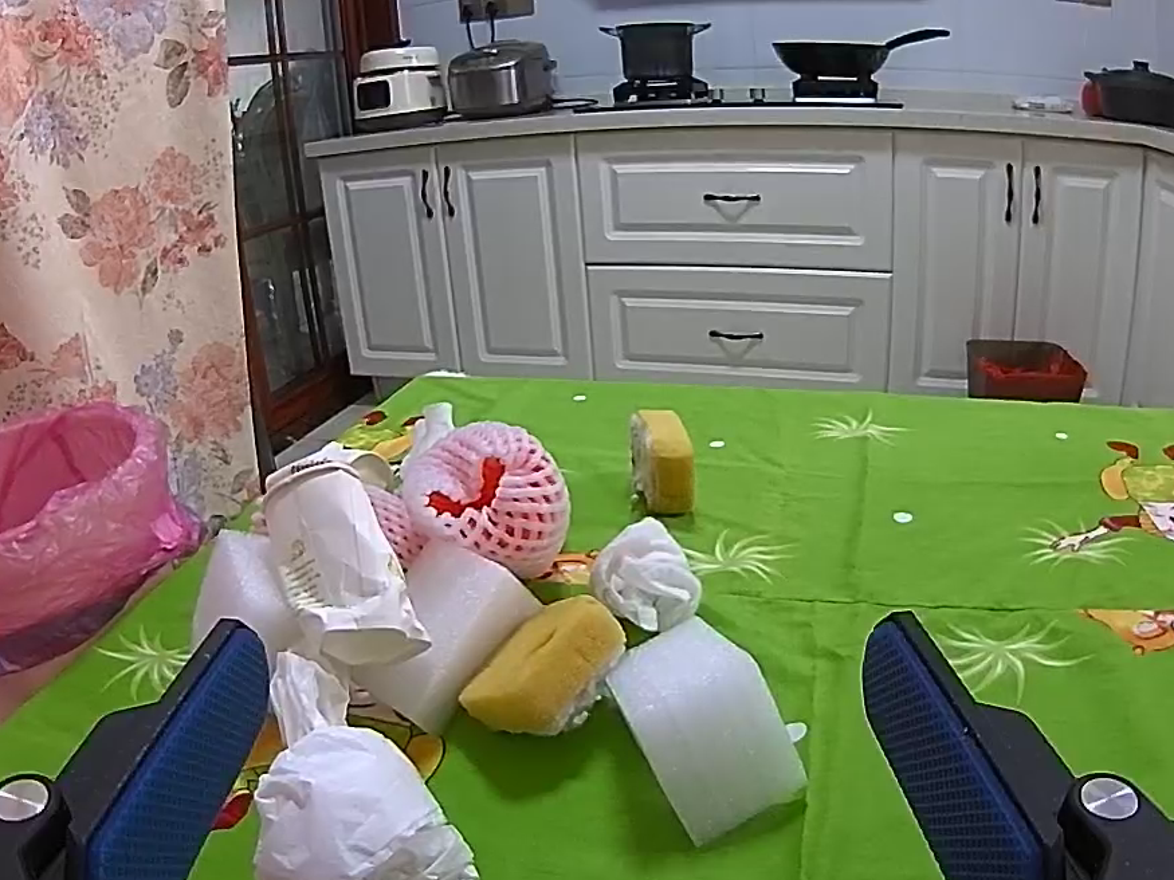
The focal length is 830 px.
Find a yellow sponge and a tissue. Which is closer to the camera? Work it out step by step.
Yellow sponge: pixel (545, 672), depth ≈ 33.0 cm
Tissue: pixel (350, 829), depth ≈ 24.1 cm
Depths: 24.1 < 33.0
Closer: tissue
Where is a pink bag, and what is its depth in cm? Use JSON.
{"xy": [23, 533], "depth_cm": 39.4}
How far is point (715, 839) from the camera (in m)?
0.28
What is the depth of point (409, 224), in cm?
213.7
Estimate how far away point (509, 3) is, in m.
2.35
